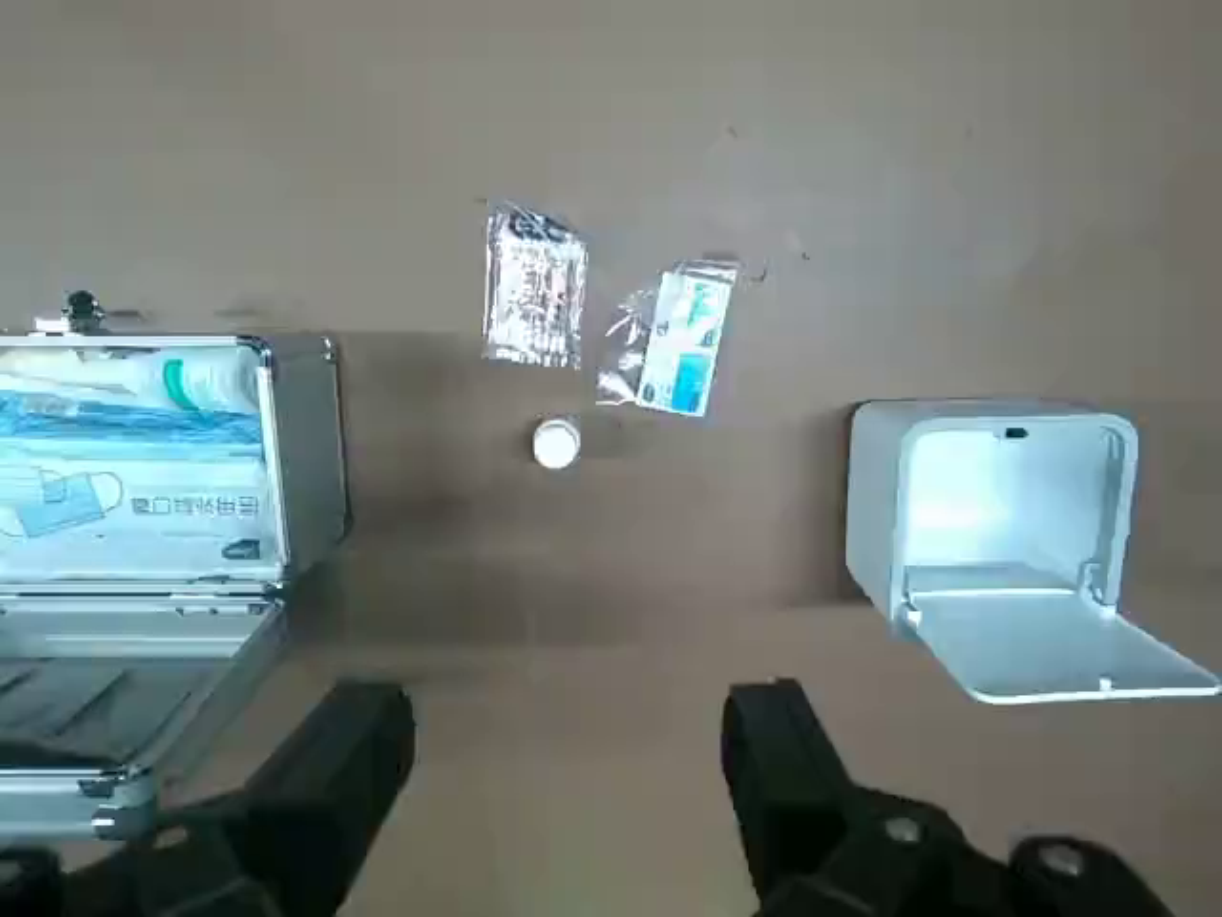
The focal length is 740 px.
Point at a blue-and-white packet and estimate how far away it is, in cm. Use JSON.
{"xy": [678, 342], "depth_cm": 55.1}
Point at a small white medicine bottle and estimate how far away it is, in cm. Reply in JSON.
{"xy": [558, 444], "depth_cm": 50.7}
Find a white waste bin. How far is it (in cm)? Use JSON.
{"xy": [993, 537], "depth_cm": 57.1}
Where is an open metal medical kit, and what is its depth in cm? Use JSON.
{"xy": [134, 478], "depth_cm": 45.6}
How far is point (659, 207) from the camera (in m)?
0.529
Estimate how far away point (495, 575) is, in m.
0.591
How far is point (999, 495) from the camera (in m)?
0.564
